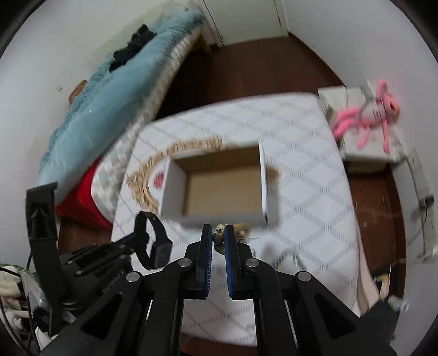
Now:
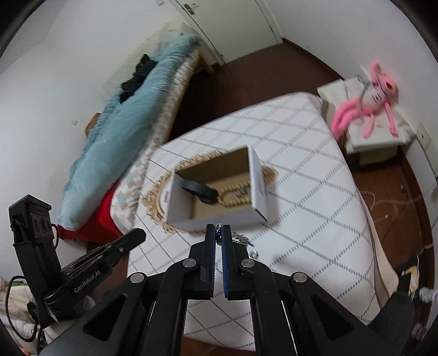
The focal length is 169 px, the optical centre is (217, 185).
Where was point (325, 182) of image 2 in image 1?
[326, 192]
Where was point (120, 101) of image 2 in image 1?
[110, 70]
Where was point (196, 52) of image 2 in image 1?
[197, 30]
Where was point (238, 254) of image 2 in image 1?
on the gripper
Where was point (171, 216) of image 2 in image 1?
[164, 207]
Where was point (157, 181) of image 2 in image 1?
[145, 161]
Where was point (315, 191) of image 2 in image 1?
[315, 199]
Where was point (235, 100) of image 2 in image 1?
[229, 84]
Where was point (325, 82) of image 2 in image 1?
[326, 85]
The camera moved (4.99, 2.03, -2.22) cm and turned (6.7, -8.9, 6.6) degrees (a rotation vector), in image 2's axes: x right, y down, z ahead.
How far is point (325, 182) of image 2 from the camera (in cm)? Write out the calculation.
Same point in image 1: (326, 192)
Lens distortion: too large to triangulate
Depth ~ 25.1 cm
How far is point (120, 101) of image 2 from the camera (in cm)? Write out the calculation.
Same point in image 1: (110, 70)
Lens distortion: too large to triangulate
Depth ~ 131.4 cm
